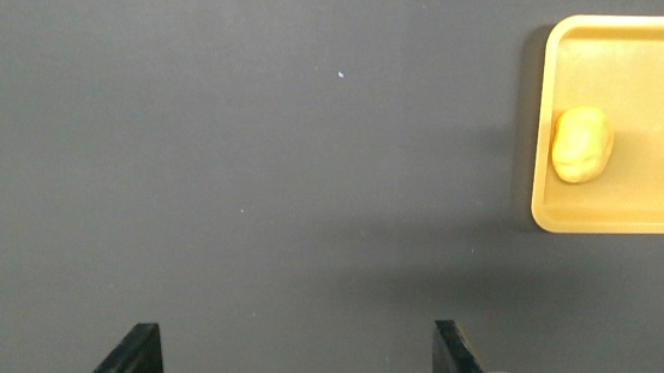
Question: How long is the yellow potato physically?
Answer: 9.1 cm

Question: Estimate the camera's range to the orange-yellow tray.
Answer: 57.1 cm

